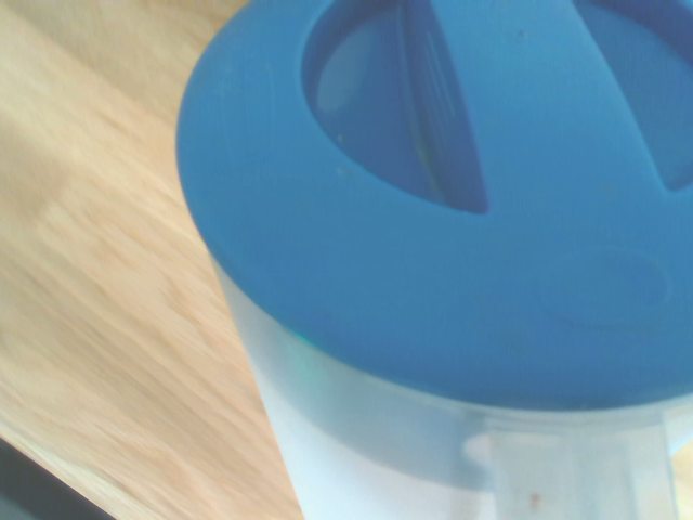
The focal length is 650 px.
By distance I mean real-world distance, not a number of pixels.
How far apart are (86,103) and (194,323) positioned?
156 mm

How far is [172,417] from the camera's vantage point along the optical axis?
1.264 ft

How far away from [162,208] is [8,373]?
130mm

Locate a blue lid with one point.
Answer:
(455, 184)

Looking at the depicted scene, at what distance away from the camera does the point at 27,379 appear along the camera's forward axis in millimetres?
385

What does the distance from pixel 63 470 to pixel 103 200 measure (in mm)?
159

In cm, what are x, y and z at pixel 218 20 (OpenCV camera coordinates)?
(-8.5, -15.3, 43.3)

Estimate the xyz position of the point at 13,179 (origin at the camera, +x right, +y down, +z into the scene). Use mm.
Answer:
(-204, -45, 404)

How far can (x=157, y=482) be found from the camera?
378 millimetres

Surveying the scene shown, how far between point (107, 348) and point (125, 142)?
5.01 inches

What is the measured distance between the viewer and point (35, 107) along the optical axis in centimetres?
41.3

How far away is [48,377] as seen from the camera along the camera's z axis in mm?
386

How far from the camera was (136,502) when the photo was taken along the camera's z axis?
376 mm

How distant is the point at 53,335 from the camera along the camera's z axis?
1.279ft

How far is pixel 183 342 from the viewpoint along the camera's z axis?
0.393m
